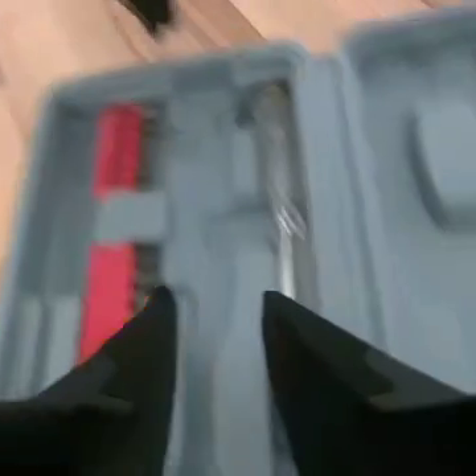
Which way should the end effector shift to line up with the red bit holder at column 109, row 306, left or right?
left
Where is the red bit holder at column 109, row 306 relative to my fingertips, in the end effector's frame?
left: 38 mm, down: 21 mm and forward: 41 mm
